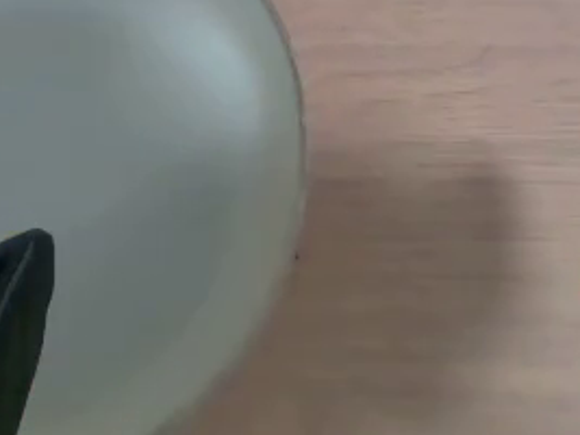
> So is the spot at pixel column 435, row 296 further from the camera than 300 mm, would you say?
no
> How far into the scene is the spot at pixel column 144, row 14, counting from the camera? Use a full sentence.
The estimated depth of the spot at pixel column 144, row 14 from the camera is 211 mm.
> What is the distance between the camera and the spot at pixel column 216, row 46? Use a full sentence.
The camera sees the spot at pixel column 216, row 46 at a depth of 205 mm.
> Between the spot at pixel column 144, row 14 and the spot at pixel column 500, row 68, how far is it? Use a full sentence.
A string stretched from the spot at pixel column 500, row 68 to the spot at pixel column 144, row 14 would measure 106 mm.
